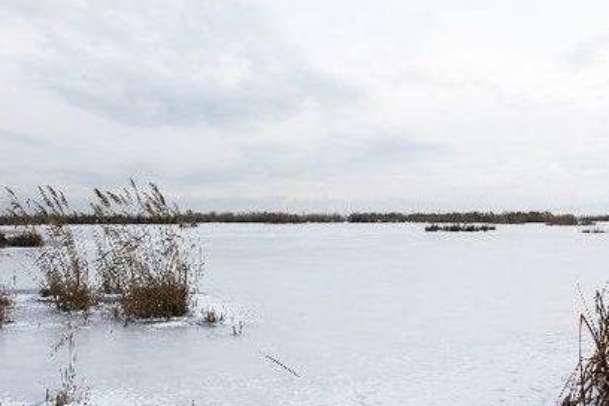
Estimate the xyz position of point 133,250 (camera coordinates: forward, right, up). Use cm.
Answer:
(813, -232, -64)

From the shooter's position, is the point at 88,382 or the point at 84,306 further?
the point at 84,306

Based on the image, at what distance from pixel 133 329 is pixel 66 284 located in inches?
65.2

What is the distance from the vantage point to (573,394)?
392 centimetres

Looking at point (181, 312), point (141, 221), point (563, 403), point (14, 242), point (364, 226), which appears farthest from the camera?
point (364, 226)

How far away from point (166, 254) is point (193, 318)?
1.06m

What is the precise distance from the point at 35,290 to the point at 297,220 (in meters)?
34.3

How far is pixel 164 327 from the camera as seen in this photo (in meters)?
6.86

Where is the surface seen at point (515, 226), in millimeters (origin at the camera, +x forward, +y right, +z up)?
(33620, 11359, -1272)

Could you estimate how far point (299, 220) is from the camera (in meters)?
43.8

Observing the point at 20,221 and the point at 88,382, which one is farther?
the point at 20,221

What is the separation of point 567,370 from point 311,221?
129ft

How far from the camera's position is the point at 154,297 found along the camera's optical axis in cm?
741

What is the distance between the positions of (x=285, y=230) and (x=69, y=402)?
1037 inches

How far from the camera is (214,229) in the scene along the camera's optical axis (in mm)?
33192

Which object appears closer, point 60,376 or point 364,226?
point 60,376

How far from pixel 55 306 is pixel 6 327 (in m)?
1.36

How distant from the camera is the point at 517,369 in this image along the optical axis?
16.0ft

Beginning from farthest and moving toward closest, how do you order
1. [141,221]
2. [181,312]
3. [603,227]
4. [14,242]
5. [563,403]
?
[603,227]
[14,242]
[141,221]
[181,312]
[563,403]

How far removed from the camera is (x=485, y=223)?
37.0 metres

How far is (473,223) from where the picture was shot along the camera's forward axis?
36.5 m

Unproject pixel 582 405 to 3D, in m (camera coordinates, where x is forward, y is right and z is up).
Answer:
(3.72, 1.66, -1.21)

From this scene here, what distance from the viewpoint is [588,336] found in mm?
6075
